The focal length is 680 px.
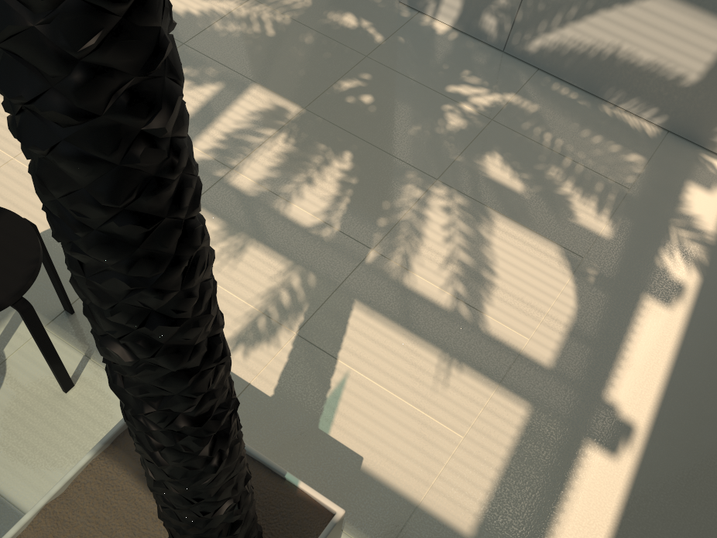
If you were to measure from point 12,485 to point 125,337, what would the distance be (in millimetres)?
2512

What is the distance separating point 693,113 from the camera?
5.34 meters

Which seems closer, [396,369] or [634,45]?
[396,369]

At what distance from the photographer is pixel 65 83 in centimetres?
86

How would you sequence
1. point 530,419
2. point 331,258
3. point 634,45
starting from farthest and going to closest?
point 634,45
point 331,258
point 530,419

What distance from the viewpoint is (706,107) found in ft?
17.3

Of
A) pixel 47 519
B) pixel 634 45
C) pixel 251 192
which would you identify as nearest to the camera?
pixel 47 519

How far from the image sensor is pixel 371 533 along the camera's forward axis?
3.18 meters

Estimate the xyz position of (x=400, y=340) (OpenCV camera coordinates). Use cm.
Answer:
(25, 42, 396)

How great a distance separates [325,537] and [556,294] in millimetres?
2430

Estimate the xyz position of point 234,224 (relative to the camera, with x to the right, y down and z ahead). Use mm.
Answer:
(-789, -268, 4426)

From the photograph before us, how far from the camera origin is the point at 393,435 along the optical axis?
3549 mm

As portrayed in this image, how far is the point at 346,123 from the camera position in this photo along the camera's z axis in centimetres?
517

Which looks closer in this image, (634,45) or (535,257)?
(535,257)

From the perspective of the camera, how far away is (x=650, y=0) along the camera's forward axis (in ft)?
17.1

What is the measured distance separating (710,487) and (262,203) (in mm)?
3177

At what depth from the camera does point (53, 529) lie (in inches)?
97.1

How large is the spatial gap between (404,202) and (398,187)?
0.45ft

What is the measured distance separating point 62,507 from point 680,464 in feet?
10.3

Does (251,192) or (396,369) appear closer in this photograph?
(396,369)

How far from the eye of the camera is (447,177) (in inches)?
193

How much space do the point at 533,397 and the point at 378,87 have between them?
9.15ft

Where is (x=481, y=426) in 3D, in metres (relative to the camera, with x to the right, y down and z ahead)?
(0.68, 0.86, 3.63)
